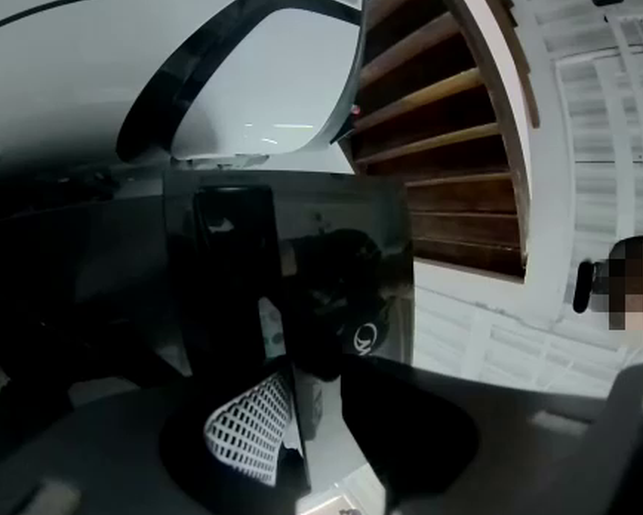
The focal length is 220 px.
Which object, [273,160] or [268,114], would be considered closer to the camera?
[268,114]

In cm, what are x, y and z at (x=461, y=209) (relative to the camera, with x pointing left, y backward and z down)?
(-95.7, -135.5, -32.1)

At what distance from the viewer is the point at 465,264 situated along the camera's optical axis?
1656mm

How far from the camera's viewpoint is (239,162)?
113.4 centimetres

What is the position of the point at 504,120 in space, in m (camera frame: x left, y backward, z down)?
(-0.869, -0.767, -0.637)

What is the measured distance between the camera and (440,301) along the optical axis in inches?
68.80

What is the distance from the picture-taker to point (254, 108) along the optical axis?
1.125 ft

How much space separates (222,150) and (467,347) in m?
2.045

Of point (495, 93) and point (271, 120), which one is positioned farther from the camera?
point (495, 93)

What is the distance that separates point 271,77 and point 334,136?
0.801 feet

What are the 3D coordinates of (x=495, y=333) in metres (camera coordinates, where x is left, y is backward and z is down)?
(-1.441, -1.539, 0.650)

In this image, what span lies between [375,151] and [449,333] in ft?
5.907

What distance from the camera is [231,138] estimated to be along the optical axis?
1.268 ft

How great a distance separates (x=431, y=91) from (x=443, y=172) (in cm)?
51.7

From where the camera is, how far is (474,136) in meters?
1.007

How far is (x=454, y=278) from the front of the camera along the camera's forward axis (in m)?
1.605

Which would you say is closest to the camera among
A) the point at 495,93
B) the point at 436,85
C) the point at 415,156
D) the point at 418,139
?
the point at 495,93

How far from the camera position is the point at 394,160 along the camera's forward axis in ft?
5.270

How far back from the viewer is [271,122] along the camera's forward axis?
1.257ft

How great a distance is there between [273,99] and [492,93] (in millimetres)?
1039

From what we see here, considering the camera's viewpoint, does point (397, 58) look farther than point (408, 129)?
No

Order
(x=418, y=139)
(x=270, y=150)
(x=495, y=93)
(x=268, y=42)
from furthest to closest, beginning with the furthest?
(x=418, y=139) > (x=495, y=93) > (x=270, y=150) > (x=268, y=42)

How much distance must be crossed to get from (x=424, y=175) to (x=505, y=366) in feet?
5.563
